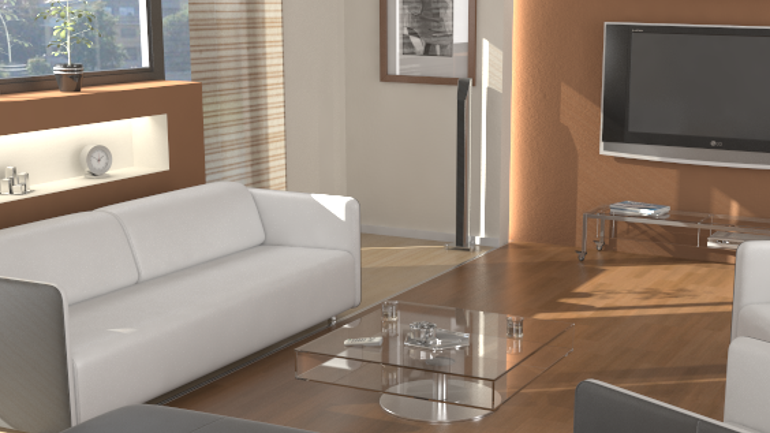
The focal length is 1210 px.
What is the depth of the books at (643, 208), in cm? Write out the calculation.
Edges: (609, 206), (669, 211)
Physical size ≈ 40.0 cm
Size in the image = √((669 - 609)² + (211 - 206)²) = 60 px
Distance = focal length × physical size / size in the image = 1210 × 40.0 / 60 = 806.7 cm
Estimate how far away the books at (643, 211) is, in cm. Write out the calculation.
Edges: (609, 208), (670, 212)
Physical size ≈ 40.1 cm
Size in the image = √((670 - 609)² + (212 - 208)²) = 61 px
Distance = focal length × physical size / size in the image = 1210 × 40.1 / 61 = 795.4 cm
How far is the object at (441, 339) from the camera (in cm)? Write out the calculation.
Edges: (405, 338), (470, 341)
Physical size ≈ 27.3 cm
Size in the image = √((470 - 405)² + (341 - 338)²) = 65 px
Distance = focal length × physical size / size in the image = 1210 × 27.3 / 65 = 508.2 cm
